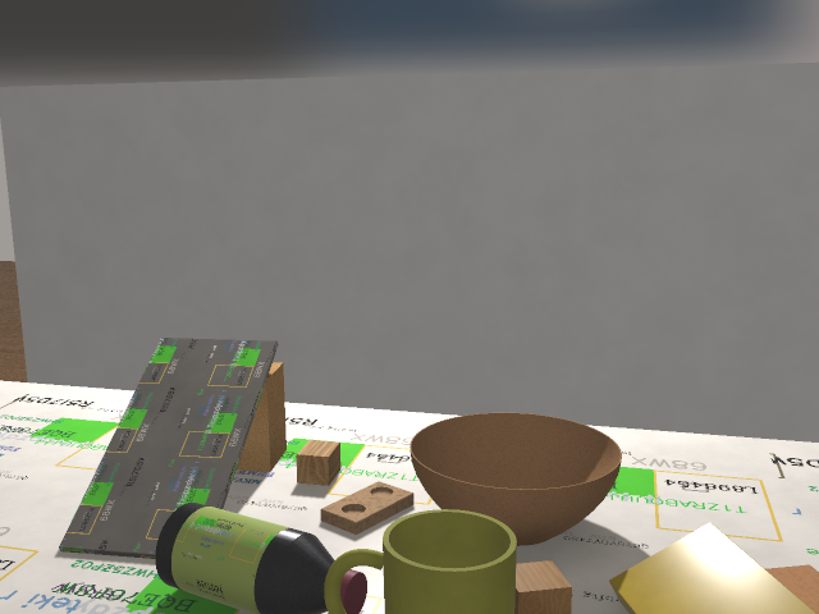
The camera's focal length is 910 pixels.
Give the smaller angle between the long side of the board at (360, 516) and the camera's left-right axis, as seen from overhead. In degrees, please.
approximately 51 deg
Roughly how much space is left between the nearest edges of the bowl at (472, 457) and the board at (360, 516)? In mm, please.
approximately 29 millimetres
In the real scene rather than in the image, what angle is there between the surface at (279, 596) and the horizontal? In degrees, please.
approximately 87 deg
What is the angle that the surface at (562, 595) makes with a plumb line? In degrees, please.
approximately 1 deg
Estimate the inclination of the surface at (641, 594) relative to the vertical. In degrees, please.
approximately 63 deg
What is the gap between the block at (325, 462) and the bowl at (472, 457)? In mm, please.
approximately 98 millimetres
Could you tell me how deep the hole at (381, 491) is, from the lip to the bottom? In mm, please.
approximately 4 millimetres
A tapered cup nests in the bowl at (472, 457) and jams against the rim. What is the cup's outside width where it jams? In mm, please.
approximately 165 millimetres
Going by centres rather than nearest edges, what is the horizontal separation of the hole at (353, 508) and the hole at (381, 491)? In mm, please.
approximately 41 millimetres
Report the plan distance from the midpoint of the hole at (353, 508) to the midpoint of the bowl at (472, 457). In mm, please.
approximately 131 millimetres
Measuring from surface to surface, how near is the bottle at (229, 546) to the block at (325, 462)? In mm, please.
approximately 160 millimetres
